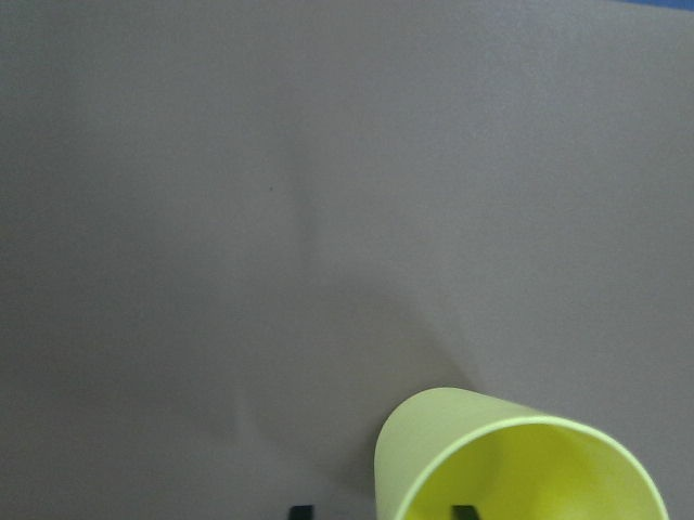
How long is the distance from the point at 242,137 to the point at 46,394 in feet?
0.42

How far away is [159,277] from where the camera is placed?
0.20m

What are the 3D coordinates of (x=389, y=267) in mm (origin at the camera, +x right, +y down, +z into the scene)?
(18, 2, 212)

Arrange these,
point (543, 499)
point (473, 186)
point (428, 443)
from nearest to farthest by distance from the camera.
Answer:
point (428, 443) → point (543, 499) → point (473, 186)

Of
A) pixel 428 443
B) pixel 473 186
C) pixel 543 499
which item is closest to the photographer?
pixel 428 443

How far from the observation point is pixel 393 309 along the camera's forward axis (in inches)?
8.32

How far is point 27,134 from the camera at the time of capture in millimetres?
198

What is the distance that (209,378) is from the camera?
0.20 meters

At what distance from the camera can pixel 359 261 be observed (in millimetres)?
210

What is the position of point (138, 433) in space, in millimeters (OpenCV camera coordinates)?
(-83, 68, 200)

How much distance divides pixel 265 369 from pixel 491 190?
0.400 ft

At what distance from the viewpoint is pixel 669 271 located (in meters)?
0.23

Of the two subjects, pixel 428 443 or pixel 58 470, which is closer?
pixel 428 443

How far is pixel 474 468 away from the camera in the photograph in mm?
209

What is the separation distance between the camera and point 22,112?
7.79 inches

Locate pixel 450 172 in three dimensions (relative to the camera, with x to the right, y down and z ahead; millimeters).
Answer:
(44, -38, 215)

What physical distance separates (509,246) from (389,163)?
2.47 inches

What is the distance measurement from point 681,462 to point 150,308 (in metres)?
0.24

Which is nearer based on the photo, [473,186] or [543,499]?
[543,499]

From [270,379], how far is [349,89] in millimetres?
125

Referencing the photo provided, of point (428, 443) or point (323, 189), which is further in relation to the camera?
point (323, 189)

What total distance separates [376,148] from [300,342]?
0.285ft

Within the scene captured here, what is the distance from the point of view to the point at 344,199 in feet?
0.69
